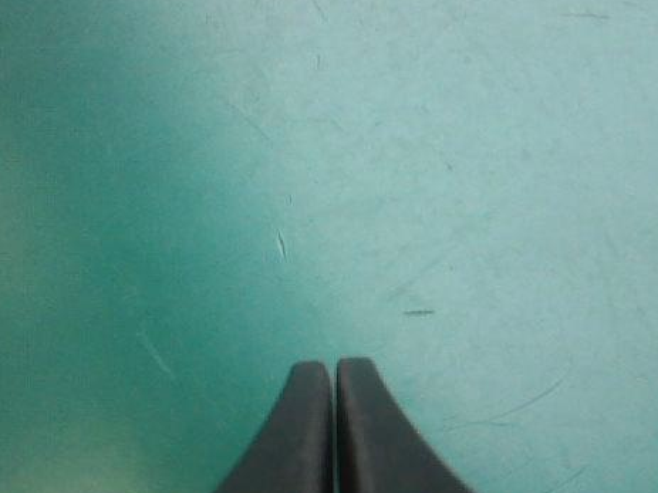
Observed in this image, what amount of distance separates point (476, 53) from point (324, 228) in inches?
3.31

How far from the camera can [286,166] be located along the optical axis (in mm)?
241

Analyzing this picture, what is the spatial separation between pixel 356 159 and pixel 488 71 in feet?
0.187

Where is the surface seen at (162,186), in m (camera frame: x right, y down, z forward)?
(-0.057, -0.021, 0.241)

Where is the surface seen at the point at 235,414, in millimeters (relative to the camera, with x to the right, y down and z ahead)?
(-29, 52, 219)

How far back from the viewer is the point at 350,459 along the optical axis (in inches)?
3.53

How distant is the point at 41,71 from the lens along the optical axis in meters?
0.256

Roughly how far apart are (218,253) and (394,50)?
0.096 m

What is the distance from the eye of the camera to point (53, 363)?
0.226 meters

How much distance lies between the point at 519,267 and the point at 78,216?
0.148m

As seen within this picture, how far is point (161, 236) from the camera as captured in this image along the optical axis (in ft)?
0.774

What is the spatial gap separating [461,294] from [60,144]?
14.8 centimetres

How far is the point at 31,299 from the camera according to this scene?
0.233 meters

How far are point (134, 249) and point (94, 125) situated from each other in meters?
0.049

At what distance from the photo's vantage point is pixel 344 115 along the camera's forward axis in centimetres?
24.5

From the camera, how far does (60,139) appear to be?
0.248 metres

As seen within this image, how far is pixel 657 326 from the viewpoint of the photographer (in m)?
0.220

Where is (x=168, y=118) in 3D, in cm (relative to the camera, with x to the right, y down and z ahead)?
(-5.7, -4.6, 24.8)
